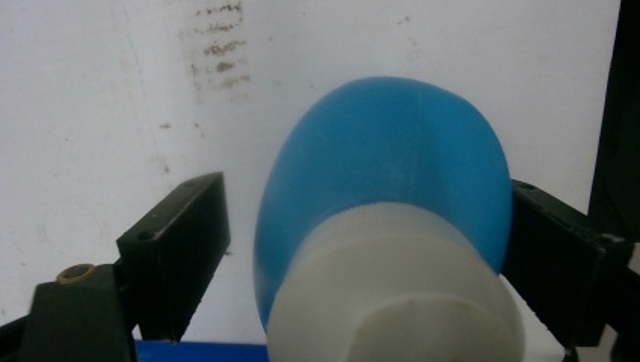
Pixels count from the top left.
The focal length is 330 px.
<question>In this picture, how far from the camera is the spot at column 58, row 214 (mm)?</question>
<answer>258mm</answer>
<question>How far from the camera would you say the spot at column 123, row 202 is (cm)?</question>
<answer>25.0cm</answer>
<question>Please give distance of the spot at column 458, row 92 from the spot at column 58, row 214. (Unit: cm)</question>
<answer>31.1cm</answer>
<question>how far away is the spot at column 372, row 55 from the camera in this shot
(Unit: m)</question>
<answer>0.206m</answer>
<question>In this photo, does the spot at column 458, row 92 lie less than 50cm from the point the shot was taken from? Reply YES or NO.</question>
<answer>YES</answer>
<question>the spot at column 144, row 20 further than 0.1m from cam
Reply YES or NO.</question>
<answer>YES</answer>
